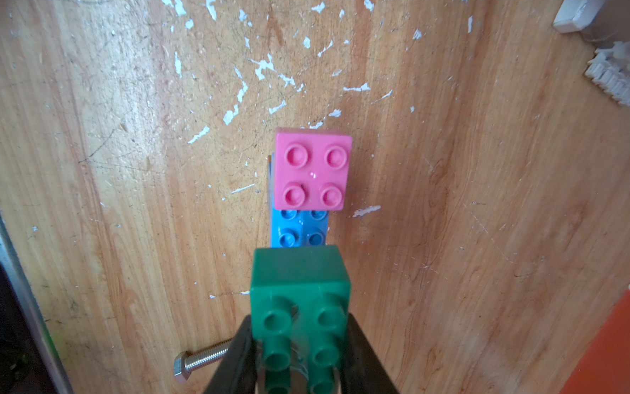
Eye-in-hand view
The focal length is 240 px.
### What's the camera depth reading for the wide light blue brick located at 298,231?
13.1 cm

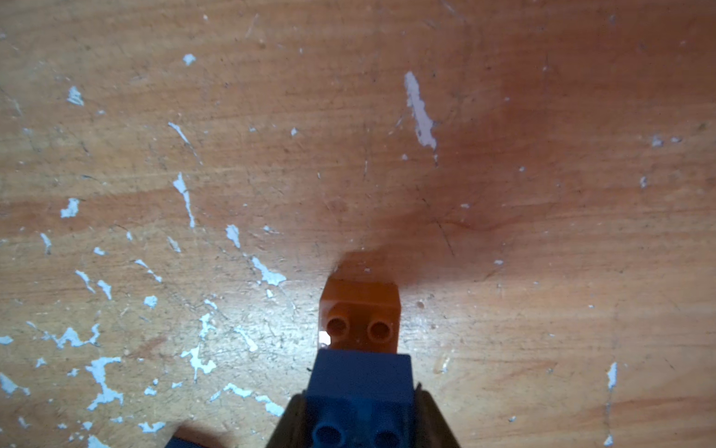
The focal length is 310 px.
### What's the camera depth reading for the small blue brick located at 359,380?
9.0 cm

